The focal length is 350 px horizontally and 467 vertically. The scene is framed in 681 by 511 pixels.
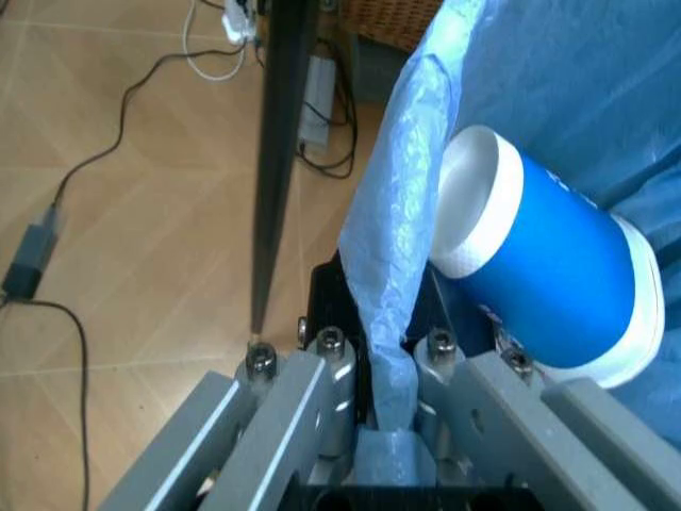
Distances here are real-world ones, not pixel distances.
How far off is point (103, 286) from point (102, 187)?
210mm

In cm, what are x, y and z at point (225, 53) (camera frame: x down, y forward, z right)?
(-48.9, 108.9, -36.6)

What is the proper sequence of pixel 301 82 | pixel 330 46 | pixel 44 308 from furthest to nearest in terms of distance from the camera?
pixel 330 46, pixel 44 308, pixel 301 82

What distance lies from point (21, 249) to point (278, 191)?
2.424 feet

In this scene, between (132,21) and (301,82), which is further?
(132,21)

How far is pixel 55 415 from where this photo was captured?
2.337 feet

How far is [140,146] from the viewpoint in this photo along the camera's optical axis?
940 mm

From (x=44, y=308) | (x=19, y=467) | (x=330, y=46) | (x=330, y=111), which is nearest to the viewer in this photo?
(x=19, y=467)

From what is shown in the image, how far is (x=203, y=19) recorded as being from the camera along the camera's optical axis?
43.98 inches

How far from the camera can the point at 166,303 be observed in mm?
819

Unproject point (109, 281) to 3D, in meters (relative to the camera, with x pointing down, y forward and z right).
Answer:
(0.040, 0.813, -0.550)

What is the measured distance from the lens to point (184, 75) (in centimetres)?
103.7

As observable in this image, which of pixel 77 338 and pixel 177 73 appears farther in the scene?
pixel 177 73

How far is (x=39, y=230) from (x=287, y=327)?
0.609 m

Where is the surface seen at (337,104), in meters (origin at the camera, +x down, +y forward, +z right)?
(-0.368, 1.099, -0.007)

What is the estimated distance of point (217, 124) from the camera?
3.293ft

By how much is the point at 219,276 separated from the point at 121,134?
0.424 meters

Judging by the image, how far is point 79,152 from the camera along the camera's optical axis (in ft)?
2.961

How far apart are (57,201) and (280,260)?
56.5 cm

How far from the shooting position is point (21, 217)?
827mm

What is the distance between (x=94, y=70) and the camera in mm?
989

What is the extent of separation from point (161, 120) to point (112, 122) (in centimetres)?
12.7
